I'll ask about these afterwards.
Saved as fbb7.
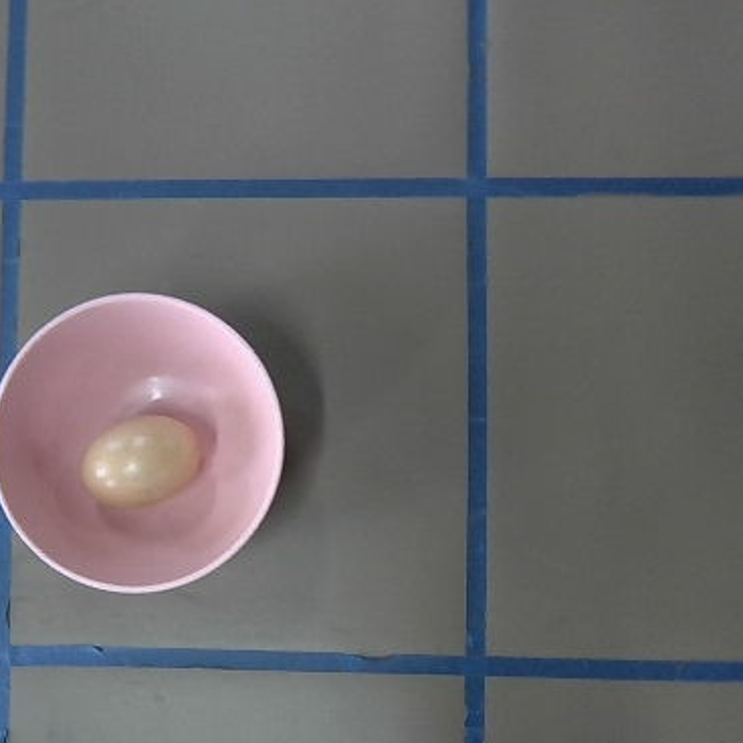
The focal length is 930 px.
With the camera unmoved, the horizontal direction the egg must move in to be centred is right.
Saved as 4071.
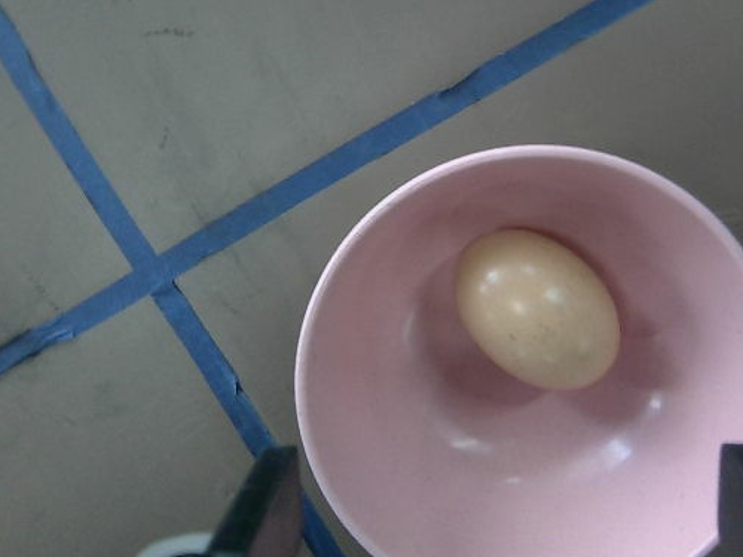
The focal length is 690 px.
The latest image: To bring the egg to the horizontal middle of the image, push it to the left.
